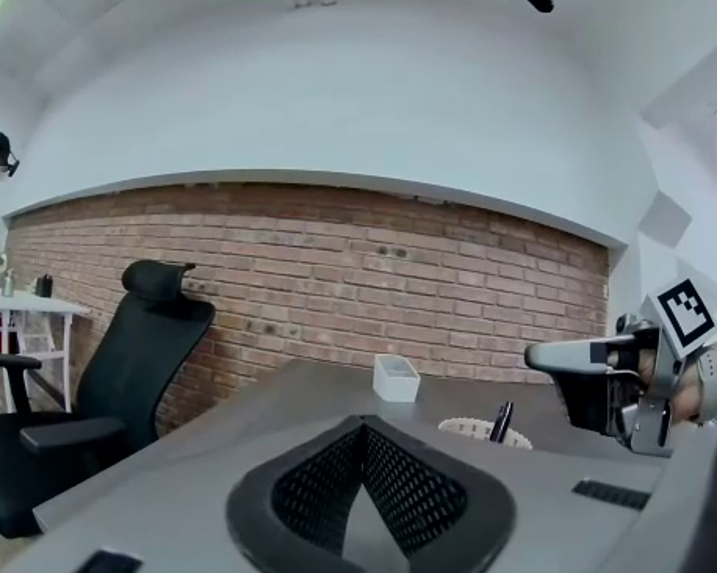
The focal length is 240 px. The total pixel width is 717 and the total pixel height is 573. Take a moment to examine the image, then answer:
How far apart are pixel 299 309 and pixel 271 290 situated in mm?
138

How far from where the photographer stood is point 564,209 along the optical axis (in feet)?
2.489

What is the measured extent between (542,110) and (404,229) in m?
0.948

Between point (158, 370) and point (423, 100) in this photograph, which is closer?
point (158, 370)

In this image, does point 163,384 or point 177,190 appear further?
point 177,190

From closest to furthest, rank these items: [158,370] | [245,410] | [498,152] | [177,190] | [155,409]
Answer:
[245,410] < [155,409] < [158,370] < [498,152] < [177,190]

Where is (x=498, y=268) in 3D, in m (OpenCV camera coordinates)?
(0.571, -0.077, 0.882)

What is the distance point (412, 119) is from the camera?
820 millimetres

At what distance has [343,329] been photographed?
0.873m

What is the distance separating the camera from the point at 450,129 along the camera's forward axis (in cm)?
81.0

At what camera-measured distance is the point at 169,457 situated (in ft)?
0.643

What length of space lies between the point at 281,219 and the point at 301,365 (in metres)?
0.582

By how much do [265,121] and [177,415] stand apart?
1.358m

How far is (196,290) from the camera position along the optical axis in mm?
908

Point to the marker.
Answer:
(500, 420)

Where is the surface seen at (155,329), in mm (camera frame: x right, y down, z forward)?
(-748, 153, 708)

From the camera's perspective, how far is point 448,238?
2.960 ft

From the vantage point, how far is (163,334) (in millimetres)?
697
